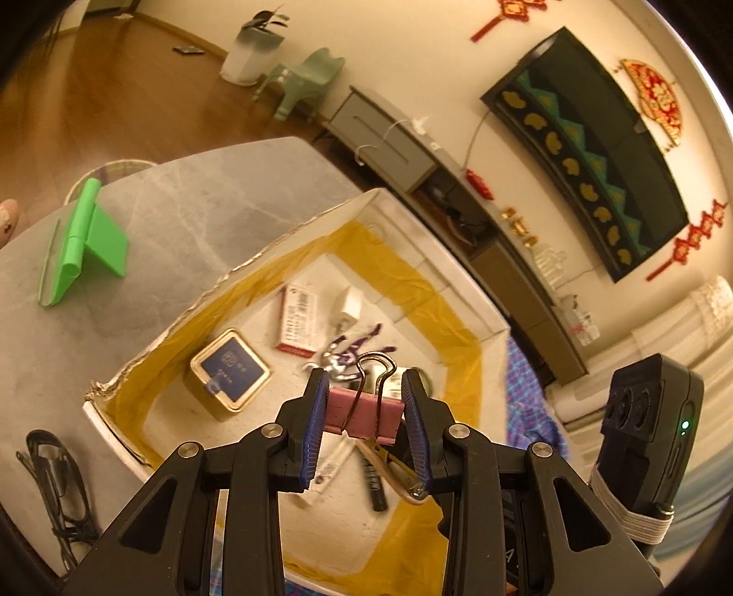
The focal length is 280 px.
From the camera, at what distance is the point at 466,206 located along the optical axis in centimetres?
157.9

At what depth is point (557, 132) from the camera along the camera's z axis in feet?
3.405

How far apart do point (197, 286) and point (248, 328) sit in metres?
0.064

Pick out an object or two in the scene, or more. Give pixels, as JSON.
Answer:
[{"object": "dark screen", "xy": [591, 151]}]

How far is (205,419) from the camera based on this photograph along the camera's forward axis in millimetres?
182

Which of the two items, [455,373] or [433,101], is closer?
[455,373]

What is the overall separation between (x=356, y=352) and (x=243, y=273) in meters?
0.175

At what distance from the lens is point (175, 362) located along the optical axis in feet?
0.482

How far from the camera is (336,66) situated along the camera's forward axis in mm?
1304

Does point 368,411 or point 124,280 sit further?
point 124,280

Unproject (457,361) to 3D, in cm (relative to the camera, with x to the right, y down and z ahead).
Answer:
(12.3, 7.3, 34.3)

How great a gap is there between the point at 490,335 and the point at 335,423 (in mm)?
262

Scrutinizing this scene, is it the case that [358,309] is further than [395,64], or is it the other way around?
[395,64]

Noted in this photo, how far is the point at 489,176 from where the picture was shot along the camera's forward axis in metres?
1.459

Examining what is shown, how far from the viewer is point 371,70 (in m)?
1.326

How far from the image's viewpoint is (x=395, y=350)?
1.109ft

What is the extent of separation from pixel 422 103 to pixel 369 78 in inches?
15.27

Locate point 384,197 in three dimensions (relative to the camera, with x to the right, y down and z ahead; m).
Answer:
(0.023, -0.113, 0.285)
